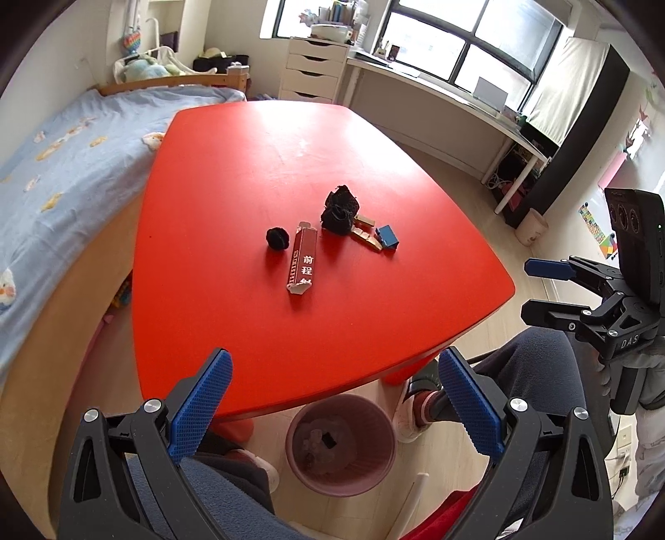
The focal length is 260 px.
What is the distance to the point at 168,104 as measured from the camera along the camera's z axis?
2.033ft

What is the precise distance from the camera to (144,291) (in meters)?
0.204

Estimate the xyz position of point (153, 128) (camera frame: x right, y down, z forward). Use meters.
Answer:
(-0.511, -0.427, 0.482)

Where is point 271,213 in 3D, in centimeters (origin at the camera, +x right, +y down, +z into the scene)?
(-8.1, -8.5, 30.8)

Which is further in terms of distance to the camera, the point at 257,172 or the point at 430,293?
the point at 257,172

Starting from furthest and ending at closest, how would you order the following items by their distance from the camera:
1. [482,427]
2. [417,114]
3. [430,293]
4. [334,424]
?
[417,114], [334,424], [430,293], [482,427]

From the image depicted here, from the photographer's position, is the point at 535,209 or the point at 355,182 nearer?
the point at 355,182

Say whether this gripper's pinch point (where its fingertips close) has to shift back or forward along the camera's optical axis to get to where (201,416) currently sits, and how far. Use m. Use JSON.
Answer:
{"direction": "back", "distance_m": 0.055}

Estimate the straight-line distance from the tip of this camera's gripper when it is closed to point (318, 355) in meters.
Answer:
0.093

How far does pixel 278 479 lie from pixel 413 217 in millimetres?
634

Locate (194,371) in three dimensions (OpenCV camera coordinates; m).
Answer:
(-0.116, 0.075, 0.179)

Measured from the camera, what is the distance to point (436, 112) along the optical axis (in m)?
1.555

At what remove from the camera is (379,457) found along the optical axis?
426mm

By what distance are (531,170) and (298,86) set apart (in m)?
1.655

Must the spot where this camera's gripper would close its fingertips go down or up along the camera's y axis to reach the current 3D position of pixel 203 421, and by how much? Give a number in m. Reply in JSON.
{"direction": "down", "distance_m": 0.018}

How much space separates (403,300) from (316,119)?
1.707 feet

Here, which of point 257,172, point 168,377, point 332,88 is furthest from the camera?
point 332,88

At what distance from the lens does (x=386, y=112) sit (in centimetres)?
166.3

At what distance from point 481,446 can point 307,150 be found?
48.3 centimetres

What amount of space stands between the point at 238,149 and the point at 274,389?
0.396m

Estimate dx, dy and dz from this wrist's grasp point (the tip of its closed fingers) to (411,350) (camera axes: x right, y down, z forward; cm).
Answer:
(7.5, 3.4, 11.0)

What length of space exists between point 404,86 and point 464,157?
769 mm

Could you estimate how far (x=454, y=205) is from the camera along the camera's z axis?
0.440 m

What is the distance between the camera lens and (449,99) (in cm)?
105.5

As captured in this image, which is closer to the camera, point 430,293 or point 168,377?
point 168,377

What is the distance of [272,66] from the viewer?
145.6 cm

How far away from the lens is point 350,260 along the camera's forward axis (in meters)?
0.291
